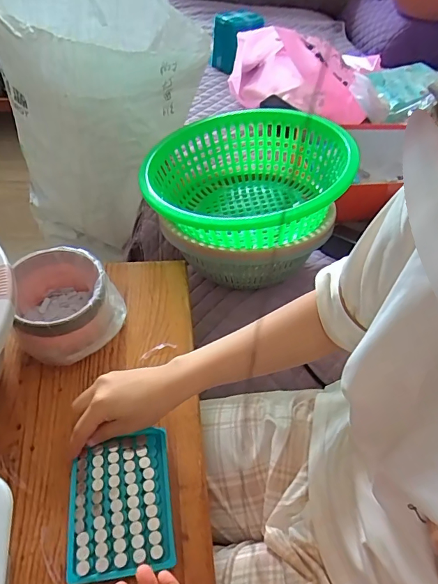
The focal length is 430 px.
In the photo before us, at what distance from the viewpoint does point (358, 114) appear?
3.411 feet

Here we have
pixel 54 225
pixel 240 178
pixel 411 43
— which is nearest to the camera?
pixel 240 178

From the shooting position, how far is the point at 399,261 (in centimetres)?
32.8

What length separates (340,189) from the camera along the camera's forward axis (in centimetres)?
56.7

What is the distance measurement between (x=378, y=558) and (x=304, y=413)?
181 millimetres

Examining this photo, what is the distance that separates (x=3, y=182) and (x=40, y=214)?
62.5cm

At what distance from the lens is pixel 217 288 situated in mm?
724

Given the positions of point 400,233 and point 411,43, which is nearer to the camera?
point 400,233

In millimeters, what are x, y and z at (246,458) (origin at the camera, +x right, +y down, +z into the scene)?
(32, 191, 491)

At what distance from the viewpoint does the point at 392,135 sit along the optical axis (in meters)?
0.890

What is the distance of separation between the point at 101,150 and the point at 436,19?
3.613 ft

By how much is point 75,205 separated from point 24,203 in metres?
0.628

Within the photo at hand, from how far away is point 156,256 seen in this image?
0.843 metres

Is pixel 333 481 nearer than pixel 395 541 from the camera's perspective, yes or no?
No

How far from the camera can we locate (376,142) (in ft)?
2.930

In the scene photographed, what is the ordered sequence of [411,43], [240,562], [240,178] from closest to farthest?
[240,562] → [240,178] → [411,43]

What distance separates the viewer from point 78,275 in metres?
0.554

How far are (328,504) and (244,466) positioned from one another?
9.9 cm

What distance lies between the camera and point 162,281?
0.615m

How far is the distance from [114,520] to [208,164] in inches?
22.88

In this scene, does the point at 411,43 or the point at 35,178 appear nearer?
the point at 35,178

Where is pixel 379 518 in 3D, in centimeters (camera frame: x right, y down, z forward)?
(13.6, 19.2, 36.1)

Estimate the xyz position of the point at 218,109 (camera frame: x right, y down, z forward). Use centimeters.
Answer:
(-0.1, -47.0, 109.5)
